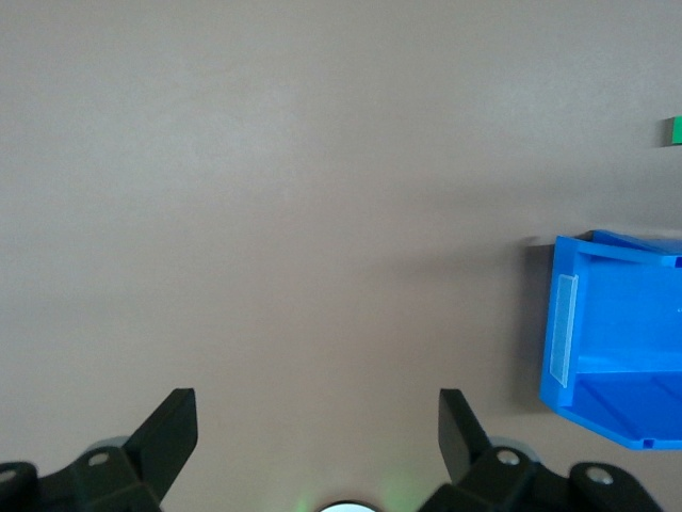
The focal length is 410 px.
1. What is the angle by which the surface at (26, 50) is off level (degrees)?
Approx. 0°
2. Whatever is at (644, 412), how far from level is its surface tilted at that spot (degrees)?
Approx. 86°
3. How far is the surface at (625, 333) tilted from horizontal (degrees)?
Approx. 0°
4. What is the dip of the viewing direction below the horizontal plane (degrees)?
Approx. 77°
